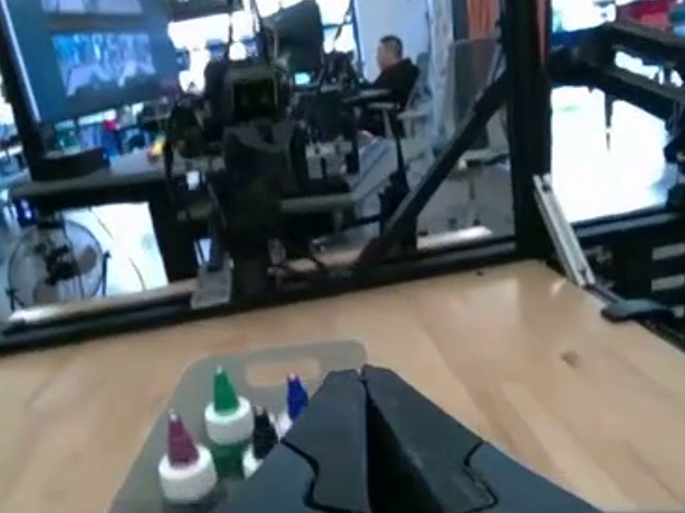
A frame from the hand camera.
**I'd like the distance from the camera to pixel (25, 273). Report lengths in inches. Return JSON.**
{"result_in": 127.8}

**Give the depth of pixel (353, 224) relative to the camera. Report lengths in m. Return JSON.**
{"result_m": 0.941}

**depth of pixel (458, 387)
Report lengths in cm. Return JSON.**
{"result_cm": 51.2}

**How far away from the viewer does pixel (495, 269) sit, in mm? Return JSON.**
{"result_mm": 770}

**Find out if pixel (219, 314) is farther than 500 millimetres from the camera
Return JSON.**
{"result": true}

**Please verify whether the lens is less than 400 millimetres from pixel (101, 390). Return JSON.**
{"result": false}

